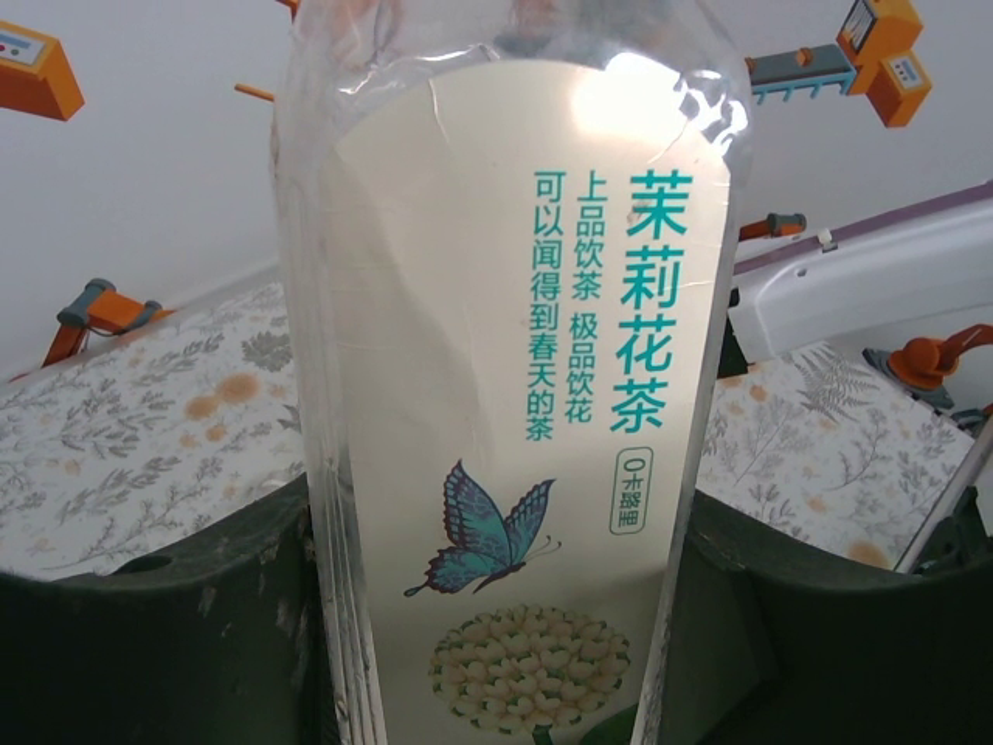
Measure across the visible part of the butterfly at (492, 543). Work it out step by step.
True span ≈ 1.2 cm
Opposite edges: (443, 525), (528, 556)
Span in pixels = sqrt((528 - 443)^2 + (556 - 525)^2) = 90 px
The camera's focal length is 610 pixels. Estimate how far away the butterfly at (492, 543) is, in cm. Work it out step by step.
Depth = focal length * true span / span in pixels = 610 * 1.2 / 90 = 8.1 cm
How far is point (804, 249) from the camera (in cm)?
33.9
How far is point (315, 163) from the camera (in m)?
0.065
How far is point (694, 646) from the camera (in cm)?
8.4
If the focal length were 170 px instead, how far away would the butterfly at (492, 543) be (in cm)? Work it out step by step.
Depth = focal length * true span / span in pixels = 170 * 1.2 / 90 = 2.3 cm
